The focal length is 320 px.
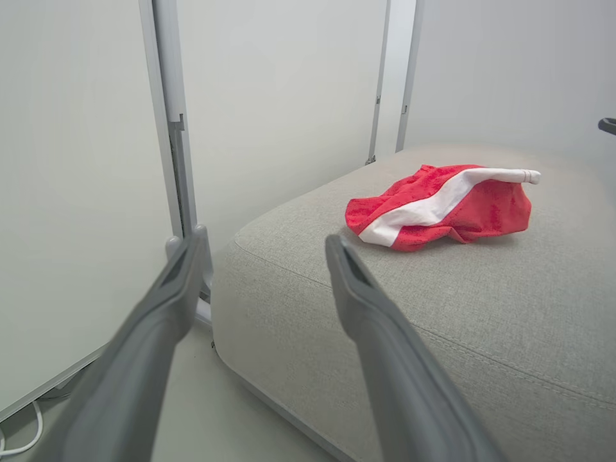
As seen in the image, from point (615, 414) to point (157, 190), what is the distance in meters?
0.698

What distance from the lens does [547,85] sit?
3.440ft

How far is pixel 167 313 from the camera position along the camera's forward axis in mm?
74

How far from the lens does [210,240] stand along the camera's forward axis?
2.598 ft

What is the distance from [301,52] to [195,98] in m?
0.418

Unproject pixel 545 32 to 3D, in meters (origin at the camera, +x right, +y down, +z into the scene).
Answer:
(0.745, -0.625, 1.003)

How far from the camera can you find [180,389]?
2.024ft

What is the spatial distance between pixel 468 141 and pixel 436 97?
0.708 feet

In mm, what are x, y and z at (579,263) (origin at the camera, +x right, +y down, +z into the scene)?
(325, 39, 399)

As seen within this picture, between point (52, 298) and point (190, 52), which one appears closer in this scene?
point (52, 298)

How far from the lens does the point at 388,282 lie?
0.375m

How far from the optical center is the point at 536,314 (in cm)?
32.5

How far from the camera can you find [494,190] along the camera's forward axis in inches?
16.33

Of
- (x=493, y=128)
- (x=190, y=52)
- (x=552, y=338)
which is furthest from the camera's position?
(x=493, y=128)

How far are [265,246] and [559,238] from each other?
402mm

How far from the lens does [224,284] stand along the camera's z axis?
484 mm

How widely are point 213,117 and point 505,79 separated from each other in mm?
1025

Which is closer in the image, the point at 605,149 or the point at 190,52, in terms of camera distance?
the point at 190,52

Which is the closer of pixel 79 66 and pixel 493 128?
pixel 79 66

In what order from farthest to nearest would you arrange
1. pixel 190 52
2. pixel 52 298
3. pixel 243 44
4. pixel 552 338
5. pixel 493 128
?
pixel 493 128
pixel 243 44
pixel 190 52
pixel 52 298
pixel 552 338

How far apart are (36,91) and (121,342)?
1.758ft

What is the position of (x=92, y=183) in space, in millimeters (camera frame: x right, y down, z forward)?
(-372, -83, 504)

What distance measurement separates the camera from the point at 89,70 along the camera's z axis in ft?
1.485
